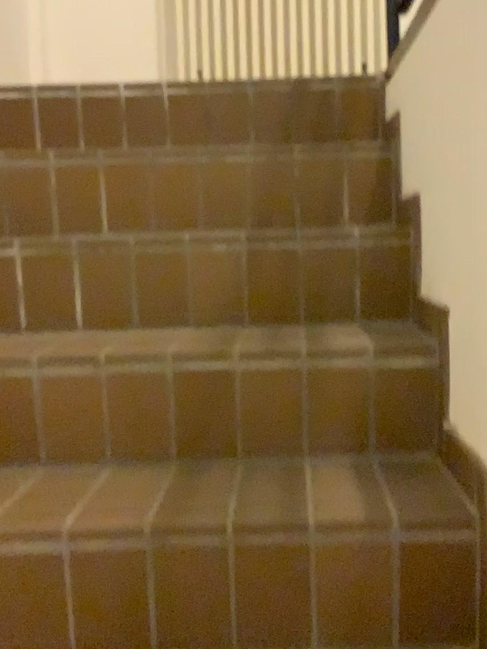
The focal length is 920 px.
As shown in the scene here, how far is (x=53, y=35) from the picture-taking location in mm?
3389

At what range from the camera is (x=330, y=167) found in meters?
1.98

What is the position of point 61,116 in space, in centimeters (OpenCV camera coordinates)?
(-46, -52, 229)

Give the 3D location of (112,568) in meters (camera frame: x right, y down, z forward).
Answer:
(-0.17, 0.31, 1.21)

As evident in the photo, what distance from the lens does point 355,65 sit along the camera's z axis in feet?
10.7

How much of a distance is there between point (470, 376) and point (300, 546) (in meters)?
0.32

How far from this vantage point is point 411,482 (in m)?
1.38

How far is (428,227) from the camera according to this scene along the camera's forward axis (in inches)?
60.3

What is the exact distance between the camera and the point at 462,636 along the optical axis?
1.20 meters

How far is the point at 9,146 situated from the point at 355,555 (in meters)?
1.47

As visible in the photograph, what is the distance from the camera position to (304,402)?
1444 mm

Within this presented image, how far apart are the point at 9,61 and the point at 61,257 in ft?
4.64

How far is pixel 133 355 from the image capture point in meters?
1.47

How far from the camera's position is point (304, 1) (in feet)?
10.6

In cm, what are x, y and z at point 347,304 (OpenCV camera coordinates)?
(19, -4, 171)

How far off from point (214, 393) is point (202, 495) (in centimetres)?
18

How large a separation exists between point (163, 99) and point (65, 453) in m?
1.14
